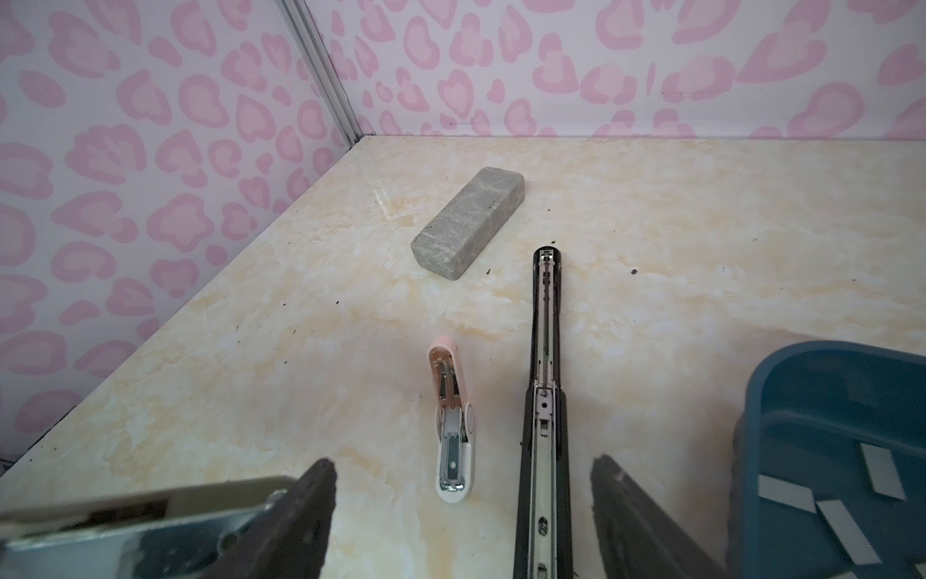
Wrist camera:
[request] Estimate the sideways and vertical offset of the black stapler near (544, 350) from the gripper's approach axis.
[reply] To center the black stapler near (544, 350) on the tool axis, the gripper moves 0.072 m to the right and 0.075 m down.
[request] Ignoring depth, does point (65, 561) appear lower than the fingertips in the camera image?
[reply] Yes.
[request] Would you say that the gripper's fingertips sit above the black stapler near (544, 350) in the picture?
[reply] No.
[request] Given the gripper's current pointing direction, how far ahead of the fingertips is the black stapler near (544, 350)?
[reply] Approximately 0.156 m.
